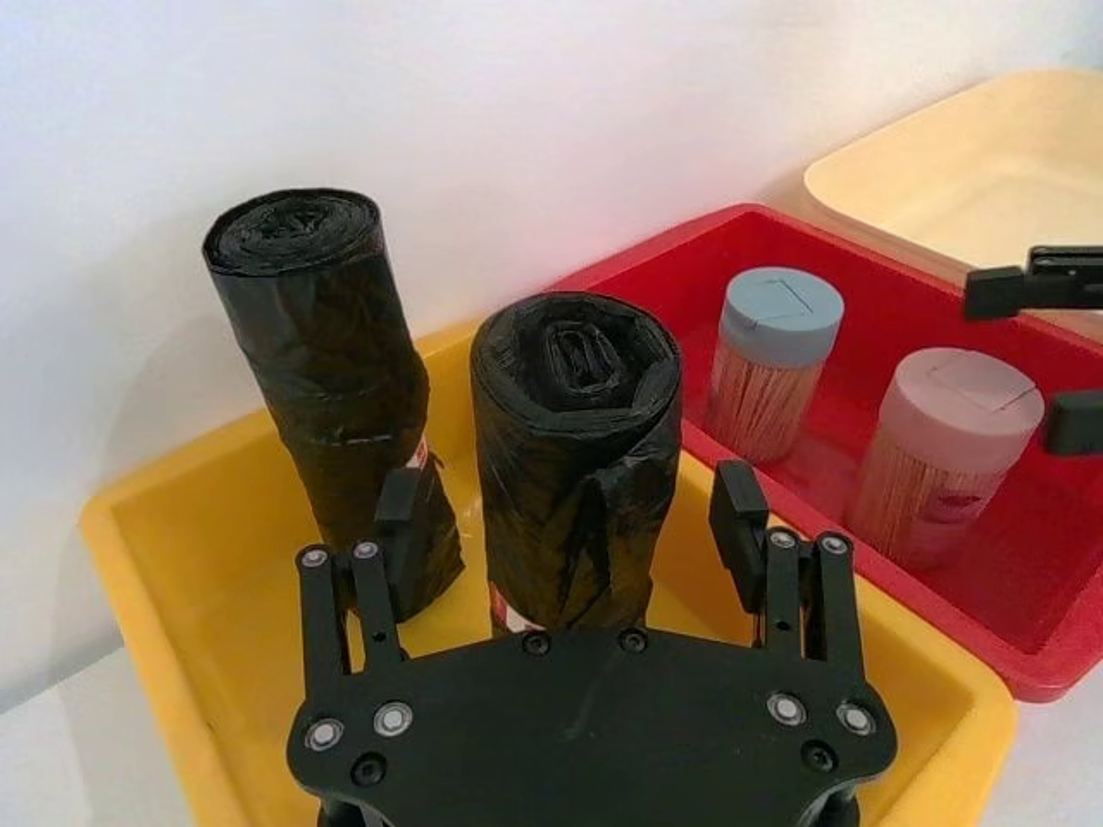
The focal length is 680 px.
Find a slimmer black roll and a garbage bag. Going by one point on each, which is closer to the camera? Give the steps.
Slimmer black roll: pixel (328, 347), depth: about 17.8 cm
Garbage bag: pixel (578, 466), depth: about 12.4 cm
Depths: 12.4 < 17.8
Closer: garbage bag
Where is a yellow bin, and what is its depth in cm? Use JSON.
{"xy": [154, 534], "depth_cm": 24.7}
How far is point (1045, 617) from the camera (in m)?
0.262
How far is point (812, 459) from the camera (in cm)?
33.8
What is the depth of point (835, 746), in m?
0.104
